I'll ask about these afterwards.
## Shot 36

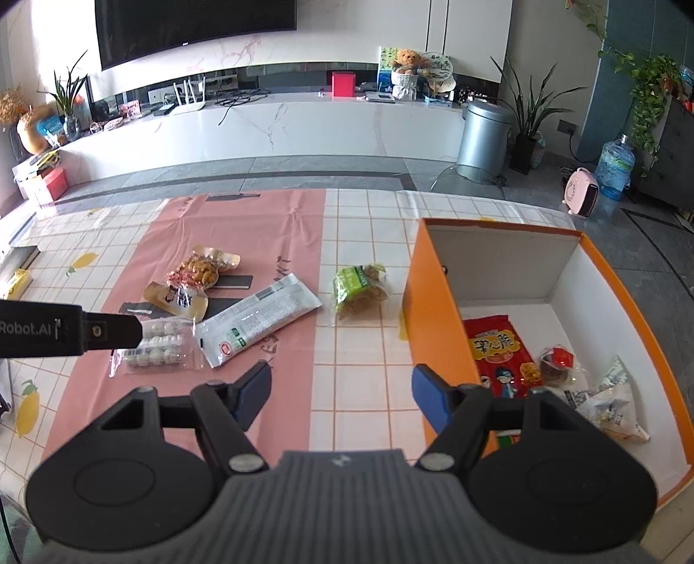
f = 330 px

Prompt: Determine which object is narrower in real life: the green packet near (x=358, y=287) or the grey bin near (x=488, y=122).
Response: The green packet

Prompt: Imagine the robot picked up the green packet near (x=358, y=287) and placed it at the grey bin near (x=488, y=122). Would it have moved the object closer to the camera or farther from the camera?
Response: Farther

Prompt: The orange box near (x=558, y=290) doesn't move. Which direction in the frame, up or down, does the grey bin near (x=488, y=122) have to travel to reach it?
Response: Down

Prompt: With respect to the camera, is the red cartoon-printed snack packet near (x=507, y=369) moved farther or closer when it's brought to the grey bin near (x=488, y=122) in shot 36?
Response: Farther

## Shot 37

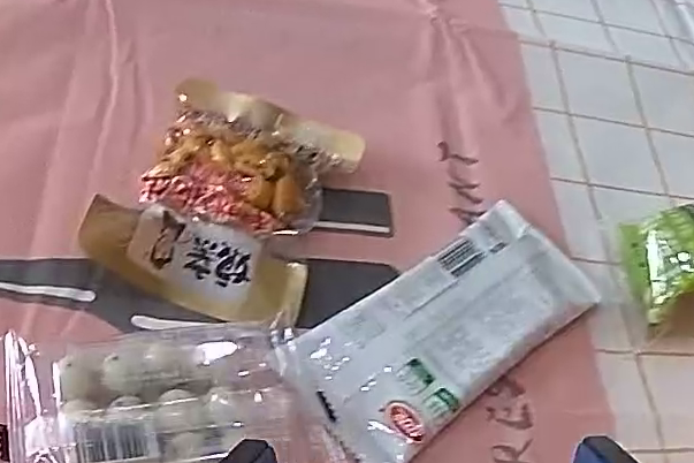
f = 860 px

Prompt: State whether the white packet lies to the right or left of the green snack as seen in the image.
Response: Left

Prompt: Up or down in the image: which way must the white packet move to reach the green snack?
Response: Up

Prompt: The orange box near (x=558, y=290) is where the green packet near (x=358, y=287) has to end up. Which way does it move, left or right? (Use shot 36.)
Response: Right

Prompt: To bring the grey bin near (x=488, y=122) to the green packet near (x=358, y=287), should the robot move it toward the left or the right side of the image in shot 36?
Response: Left

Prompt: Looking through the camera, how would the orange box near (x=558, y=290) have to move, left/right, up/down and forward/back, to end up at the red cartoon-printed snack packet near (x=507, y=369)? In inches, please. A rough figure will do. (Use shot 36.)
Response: Left by 5 in; down by 3 in; back by 3 in

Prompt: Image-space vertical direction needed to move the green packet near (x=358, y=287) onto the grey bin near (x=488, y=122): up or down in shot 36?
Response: Up

